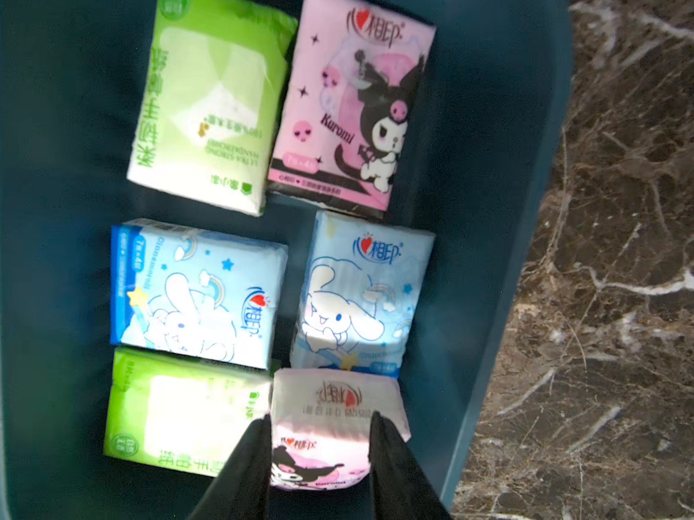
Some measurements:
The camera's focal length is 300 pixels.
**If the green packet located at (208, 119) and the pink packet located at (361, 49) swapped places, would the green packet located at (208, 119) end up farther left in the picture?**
no

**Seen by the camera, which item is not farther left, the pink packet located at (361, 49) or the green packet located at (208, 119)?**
the pink packet

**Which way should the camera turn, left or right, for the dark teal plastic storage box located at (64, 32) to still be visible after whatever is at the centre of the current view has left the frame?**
left

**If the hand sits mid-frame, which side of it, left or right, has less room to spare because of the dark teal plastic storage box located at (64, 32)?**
left

